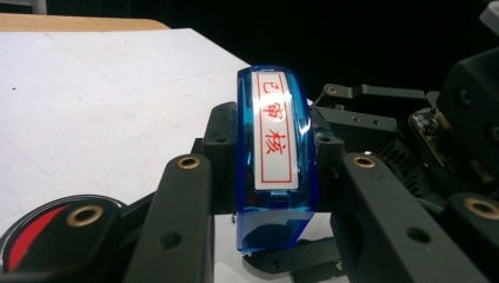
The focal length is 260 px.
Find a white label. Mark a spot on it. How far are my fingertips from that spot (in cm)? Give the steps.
Where the fingertips would meet: pixel (260, 130), depth ≈ 10.8 cm
White label: pixel (274, 137), depth ≈ 7.9 cm
Ahead = object depth − fingertip depth = 7.9 − 10.8 = -2.9 cm
Right of the fingertips ≈ 0.3 cm
Down from the fingertips ≈ 0.3 cm
Total distance = √(ahead² + right² + down²) = √((-2.9)² + 0.3² + 0.3²) = 2.9 cm
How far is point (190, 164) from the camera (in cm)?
7.7
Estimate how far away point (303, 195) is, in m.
0.075
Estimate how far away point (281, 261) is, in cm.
9.4
